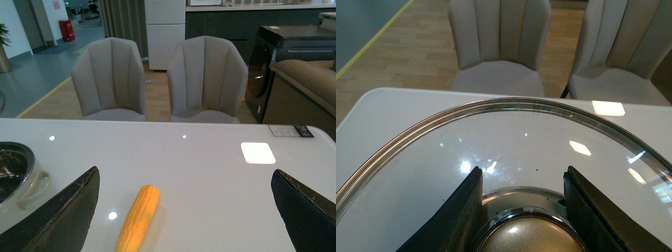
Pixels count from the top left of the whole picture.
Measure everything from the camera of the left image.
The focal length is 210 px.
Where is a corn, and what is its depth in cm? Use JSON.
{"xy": [139, 218], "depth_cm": 40.8}
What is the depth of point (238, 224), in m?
0.449
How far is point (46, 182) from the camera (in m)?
0.396
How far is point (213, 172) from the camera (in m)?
0.587
